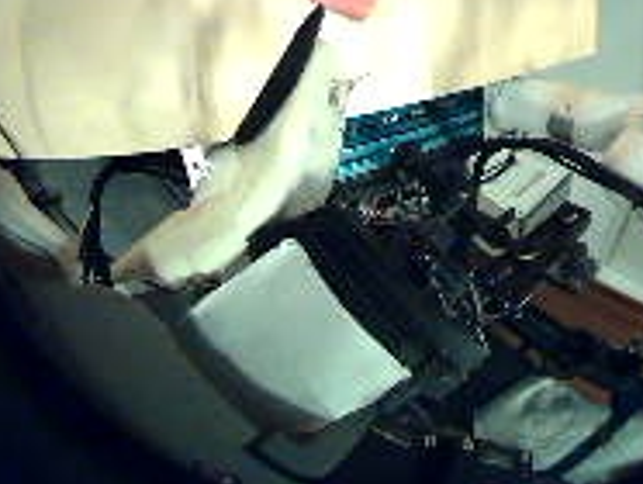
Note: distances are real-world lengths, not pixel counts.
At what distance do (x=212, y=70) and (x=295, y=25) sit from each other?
93mm

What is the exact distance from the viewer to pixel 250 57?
0.697 feet

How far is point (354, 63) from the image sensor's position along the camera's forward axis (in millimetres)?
232

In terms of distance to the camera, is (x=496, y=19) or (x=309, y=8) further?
(x=496, y=19)

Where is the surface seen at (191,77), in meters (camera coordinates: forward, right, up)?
(0.219, -0.133, 0.128)

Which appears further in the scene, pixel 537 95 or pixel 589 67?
pixel 589 67

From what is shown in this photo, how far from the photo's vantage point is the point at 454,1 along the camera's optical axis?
0.623 ft

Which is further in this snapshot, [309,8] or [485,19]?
[485,19]

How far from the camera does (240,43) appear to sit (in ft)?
0.66

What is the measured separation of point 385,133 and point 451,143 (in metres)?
0.14

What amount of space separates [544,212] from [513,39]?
953 millimetres

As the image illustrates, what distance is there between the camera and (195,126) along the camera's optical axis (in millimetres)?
253

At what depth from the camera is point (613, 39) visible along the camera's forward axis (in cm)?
37.7

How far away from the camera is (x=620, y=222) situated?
84.9 cm

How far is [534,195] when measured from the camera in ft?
3.12

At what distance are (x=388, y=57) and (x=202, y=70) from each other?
19.9cm

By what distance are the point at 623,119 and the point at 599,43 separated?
0.87 metres

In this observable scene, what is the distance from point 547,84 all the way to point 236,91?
447mm

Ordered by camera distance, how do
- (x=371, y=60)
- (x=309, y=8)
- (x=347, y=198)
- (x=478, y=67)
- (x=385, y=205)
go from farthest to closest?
(x=385, y=205) → (x=347, y=198) → (x=478, y=67) → (x=371, y=60) → (x=309, y=8)

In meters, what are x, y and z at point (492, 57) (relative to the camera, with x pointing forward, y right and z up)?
(0.255, 0.241, 0.232)

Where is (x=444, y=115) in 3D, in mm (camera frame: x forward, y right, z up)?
(356, 190, 180)

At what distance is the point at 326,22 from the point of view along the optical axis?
196mm

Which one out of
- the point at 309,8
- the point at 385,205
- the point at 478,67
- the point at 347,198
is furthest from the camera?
the point at 385,205
